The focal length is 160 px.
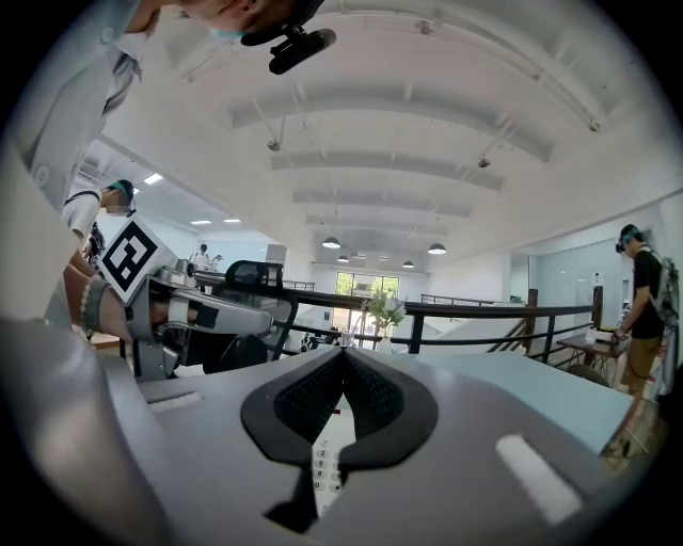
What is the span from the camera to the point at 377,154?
283.3 centimetres

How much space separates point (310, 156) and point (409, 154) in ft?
6.728

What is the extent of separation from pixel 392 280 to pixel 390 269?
0.518 meters

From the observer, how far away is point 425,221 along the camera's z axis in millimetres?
4531

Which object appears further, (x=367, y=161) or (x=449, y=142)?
(x=367, y=161)

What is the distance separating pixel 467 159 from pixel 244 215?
190.74 inches

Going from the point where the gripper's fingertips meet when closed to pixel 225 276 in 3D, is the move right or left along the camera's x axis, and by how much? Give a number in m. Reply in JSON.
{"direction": "left", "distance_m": 0.666}

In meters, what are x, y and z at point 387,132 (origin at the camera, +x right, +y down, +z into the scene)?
(0.763, -2.352, 2.237)

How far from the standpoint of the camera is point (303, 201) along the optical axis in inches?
175.91

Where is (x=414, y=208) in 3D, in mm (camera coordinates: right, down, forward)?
(1957, -1675, 4087)

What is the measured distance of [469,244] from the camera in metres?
3.988

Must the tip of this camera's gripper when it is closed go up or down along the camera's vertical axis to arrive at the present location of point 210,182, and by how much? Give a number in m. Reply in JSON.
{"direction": "up", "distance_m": 1.575}

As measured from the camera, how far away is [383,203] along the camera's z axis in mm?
4243

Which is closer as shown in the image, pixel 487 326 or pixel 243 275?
pixel 243 275

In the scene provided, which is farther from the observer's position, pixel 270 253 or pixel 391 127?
pixel 270 253

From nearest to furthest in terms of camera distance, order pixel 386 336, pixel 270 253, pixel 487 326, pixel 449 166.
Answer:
1. pixel 386 336
2. pixel 487 326
3. pixel 449 166
4. pixel 270 253

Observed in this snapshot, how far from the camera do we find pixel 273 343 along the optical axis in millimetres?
716

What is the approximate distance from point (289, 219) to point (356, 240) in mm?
2602

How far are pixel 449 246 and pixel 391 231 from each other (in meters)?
2.151

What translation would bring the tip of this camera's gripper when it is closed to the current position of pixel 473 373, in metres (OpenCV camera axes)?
(0.552, 0.389, 0.391)

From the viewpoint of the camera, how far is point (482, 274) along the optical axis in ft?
11.146

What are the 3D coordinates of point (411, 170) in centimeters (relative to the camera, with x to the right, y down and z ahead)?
(140.8, -206.1, 290.1)

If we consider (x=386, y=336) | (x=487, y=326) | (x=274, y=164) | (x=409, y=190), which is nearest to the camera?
(x=386, y=336)

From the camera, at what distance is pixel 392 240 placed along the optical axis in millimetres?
5816

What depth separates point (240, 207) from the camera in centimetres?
304.0

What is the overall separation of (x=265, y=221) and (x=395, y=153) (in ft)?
11.564

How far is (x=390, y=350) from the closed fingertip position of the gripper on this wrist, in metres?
0.619
